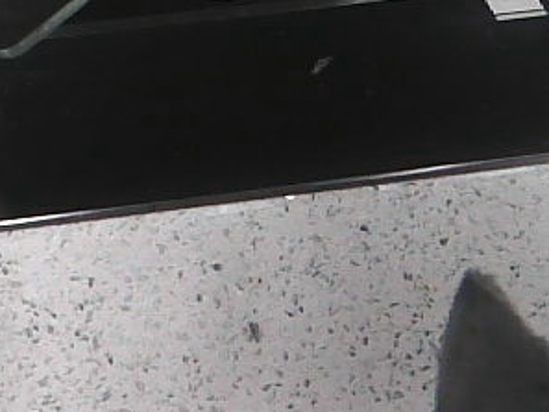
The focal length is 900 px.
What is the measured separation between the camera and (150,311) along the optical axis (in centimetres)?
26.7

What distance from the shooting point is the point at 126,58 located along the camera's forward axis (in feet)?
1.010

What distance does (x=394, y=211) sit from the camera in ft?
0.943

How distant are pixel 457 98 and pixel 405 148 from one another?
28mm

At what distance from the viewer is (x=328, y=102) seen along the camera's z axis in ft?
0.994

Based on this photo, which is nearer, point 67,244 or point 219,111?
point 67,244

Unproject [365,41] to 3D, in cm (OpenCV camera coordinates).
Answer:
(3.2, -5.8, 31.6)

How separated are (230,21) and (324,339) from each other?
0.120 m

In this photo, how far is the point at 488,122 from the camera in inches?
11.90

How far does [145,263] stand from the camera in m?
0.274

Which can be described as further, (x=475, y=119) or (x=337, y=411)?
(x=475, y=119)

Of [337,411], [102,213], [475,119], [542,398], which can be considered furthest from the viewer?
[475,119]

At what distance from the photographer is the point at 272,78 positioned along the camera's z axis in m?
0.306

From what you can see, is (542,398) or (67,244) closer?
(542,398)

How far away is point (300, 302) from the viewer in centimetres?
27.1

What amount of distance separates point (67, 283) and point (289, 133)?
8.6 cm

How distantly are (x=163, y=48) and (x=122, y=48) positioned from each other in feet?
0.046

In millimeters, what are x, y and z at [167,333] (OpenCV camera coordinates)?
(-31, 37, 264)

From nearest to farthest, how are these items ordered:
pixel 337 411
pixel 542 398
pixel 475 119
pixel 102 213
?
pixel 542 398 → pixel 337 411 → pixel 102 213 → pixel 475 119

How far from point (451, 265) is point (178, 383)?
9.0 centimetres

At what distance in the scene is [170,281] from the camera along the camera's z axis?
0.891ft

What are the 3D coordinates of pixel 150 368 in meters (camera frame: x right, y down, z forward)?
(-0.035, 0.046, 0.259)

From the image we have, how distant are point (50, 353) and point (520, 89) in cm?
17.5
